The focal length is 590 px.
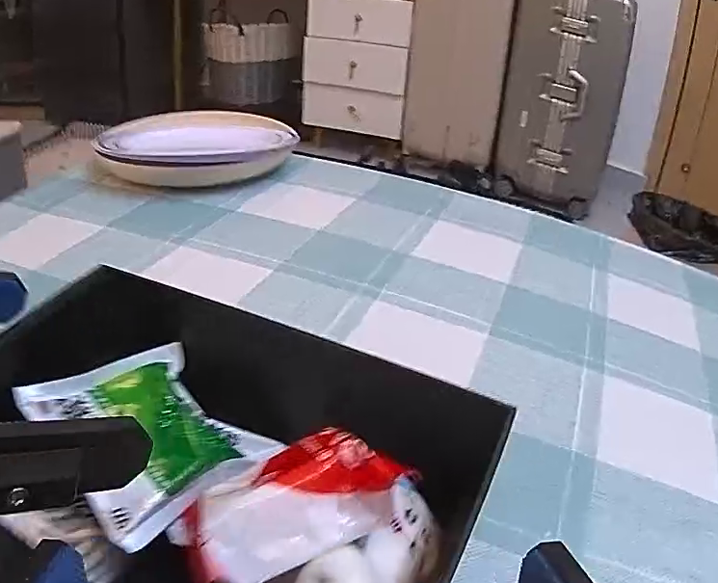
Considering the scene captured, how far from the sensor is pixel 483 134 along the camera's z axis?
1785 mm

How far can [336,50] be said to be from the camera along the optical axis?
1.820 metres

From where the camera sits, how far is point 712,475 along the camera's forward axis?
0.879 feet

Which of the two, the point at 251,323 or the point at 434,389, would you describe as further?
the point at 251,323

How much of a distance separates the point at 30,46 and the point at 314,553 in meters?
2.800

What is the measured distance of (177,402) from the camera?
0.653 ft

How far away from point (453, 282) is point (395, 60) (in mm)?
1550

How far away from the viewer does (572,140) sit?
166.2cm

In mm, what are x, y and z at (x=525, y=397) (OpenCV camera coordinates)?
(90, 55, 306)

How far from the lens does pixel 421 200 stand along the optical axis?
0.528m

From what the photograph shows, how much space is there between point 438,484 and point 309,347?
0.067 m

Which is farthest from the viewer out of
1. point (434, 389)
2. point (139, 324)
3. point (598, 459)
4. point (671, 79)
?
point (671, 79)

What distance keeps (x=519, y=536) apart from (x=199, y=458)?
0.446 ft

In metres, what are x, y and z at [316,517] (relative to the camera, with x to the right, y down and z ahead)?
(-0.011, 0.060, 0.149)

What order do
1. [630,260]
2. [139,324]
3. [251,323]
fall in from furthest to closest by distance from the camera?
1. [630,260]
2. [139,324]
3. [251,323]

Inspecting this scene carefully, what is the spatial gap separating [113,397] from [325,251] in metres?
0.244

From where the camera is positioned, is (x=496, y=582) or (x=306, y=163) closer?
(x=496, y=582)

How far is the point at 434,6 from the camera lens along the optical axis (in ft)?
5.377

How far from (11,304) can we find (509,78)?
1721 mm

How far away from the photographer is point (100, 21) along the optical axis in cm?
196.0

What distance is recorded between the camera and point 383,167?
193.5 cm

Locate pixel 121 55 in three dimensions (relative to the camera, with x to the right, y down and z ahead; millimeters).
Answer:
(-864, -933, 2004)
